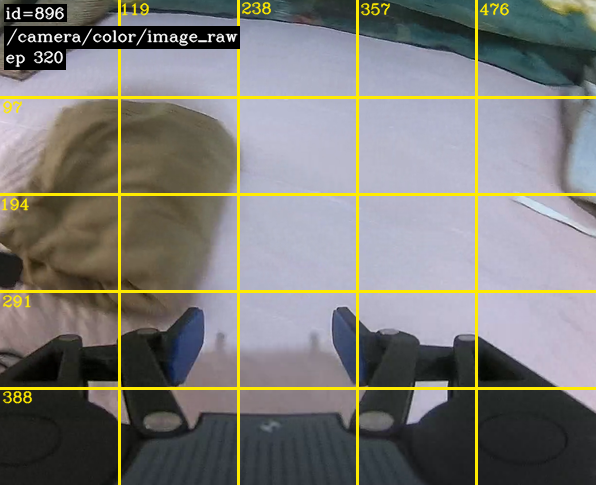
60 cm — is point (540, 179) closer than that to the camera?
yes
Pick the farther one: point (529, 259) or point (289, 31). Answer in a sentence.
The more distant is point (289, 31).
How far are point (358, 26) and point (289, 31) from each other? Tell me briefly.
roughly 11.6 cm
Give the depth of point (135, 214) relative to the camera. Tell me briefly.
Around 25.5 cm.
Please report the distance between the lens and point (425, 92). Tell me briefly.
Roughly 45.3 cm from the viewpoint.
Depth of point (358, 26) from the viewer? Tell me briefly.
Estimated at 51.3 cm.
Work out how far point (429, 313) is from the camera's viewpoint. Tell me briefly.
29.0 cm, roughly.
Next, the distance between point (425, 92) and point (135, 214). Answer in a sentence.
That's roughly 40.9 cm.
